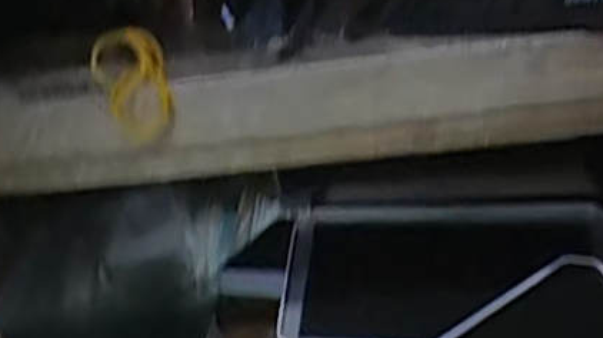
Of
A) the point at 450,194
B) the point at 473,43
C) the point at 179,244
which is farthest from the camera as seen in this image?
the point at 179,244

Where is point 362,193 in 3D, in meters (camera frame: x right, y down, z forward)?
(0.033, 0.013, 0.468)

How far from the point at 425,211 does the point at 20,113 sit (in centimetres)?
22.2

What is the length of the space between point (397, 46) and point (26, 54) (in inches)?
5.67

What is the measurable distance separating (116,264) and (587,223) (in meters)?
0.420

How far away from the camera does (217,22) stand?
34.0 centimetres

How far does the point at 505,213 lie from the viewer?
1.485 feet

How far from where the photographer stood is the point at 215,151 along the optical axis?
0.314 metres

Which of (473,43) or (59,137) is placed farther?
(59,137)

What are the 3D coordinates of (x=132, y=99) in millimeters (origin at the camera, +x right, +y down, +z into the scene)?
(-61, -25, 305)

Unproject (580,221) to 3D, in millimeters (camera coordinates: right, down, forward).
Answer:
(145, 27, 441)

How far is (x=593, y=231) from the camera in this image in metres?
0.439

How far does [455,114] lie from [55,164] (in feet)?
0.499

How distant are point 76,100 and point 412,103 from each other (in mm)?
121

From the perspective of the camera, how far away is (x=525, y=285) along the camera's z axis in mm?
405

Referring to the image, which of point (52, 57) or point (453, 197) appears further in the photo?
point (453, 197)

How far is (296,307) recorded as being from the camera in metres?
0.457

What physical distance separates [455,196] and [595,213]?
0.071 metres

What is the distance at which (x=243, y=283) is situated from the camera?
49.5 centimetres

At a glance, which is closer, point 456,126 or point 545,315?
point 456,126

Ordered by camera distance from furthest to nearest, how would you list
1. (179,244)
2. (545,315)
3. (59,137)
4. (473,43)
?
(179,244) → (545,315) → (59,137) → (473,43)

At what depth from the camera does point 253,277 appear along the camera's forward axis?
1.605 ft

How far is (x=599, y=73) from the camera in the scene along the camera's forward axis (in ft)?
0.894
